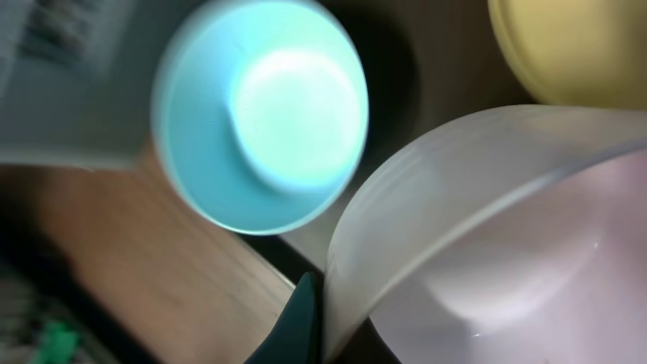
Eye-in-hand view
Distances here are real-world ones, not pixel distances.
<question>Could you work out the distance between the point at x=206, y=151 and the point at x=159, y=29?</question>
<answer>8.4 cm.</answer>
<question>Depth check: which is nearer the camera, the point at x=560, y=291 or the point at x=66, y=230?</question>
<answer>The point at x=560, y=291.</answer>
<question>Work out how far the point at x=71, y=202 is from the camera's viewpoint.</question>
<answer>27.6 cm.</answer>
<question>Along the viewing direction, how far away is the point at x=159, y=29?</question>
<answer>20.5 cm.</answer>
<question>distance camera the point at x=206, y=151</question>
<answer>20.0 cm.</answer>
